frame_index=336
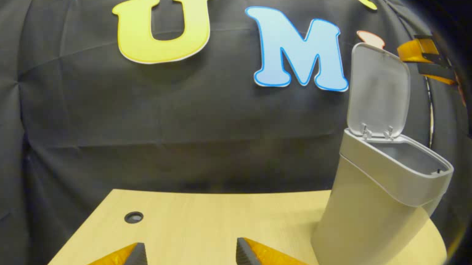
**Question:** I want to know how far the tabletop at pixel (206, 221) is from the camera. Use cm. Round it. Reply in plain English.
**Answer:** Along the camera's viewing axis, the tabletop at pixel (206, 221) is 49 centimetres out.

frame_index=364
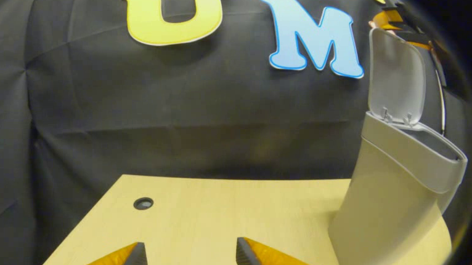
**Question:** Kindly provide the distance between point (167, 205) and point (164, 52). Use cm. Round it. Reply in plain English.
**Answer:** Taking depth into account, point (167, 205) and point (164, 52) are 51 centimetres apart.

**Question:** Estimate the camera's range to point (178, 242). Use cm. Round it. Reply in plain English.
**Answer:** Looking through the camera, point (178, 242) is about 35 centimetres away.

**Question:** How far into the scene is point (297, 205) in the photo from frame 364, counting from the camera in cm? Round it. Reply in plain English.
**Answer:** Point (297, 205) in the photo from frame 364 lies at roughly 50 centimetres from the camera.

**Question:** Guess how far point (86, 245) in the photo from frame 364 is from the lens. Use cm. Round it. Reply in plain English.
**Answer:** From the lens, point (86, 245) in the photo from frame 364 is about 28 centimetres away.

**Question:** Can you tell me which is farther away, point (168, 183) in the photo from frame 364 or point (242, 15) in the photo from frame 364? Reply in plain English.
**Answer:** Comparing how far point (168, 183) in the photo from frame 364 and point (242, 15) in the photo from frame 364 are from the camera, the farther is point (168, 183) in the photo from frame 364.

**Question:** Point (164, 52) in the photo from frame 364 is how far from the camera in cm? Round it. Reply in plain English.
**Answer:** The image puts point (164, 52) in the photo from frame 364 at a depth of 51 centimetres.

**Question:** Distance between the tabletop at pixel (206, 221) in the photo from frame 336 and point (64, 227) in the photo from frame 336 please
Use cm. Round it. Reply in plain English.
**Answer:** In the real scene, the tabletop at pixel (206, 221) in the photo from frame 336 and point (64, 227) in the photo from frame 336 are separated by 85 centimetres, point to point.

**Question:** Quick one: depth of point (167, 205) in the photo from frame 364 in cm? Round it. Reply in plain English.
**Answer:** The estimated depth of point (167, 205) in the photo from frame 364 from the camera is 48 centimetres.

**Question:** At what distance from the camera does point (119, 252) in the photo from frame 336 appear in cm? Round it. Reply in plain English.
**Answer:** In camera coordinates, point (119, 252) in the photo from frame 336 has a depth of 9 centimetres.

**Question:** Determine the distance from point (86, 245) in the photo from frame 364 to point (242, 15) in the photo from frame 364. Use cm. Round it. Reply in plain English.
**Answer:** A straight line from point (86, 245) in the photo from frame 364 to point (242, 15) in the photo from frame 364 would be 82 centimetres long.

